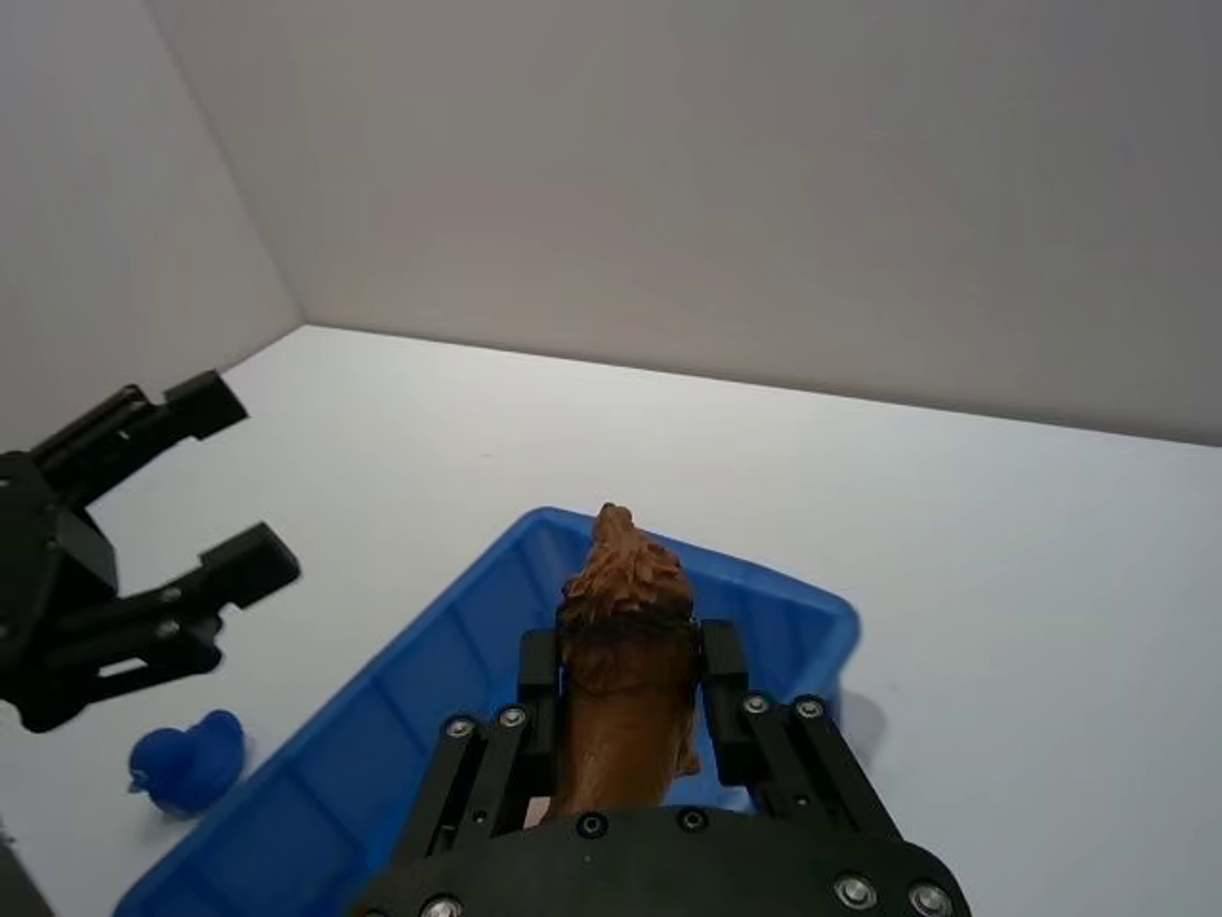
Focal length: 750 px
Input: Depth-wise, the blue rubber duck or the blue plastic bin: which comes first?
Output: blue plastic bin
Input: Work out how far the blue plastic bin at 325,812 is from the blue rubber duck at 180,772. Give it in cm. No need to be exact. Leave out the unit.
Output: 10
